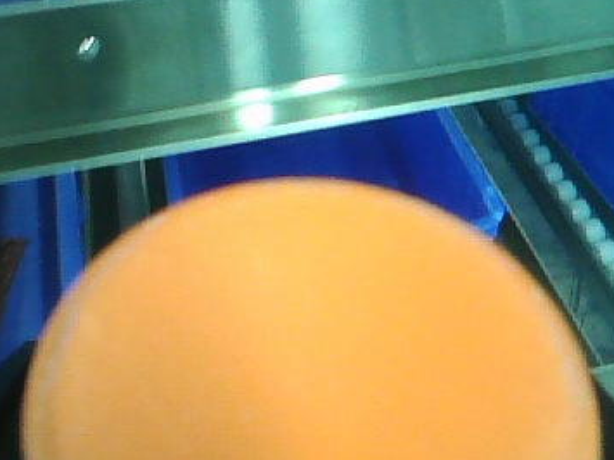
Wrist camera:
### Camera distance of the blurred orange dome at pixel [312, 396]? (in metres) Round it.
0.08m

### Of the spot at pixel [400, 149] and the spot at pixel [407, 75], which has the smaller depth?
the spot at pixel [407, 75]

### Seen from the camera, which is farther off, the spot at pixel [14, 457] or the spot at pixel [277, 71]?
the spot at pixel [277, 71]

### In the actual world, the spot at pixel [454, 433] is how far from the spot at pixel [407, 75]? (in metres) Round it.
0.43m

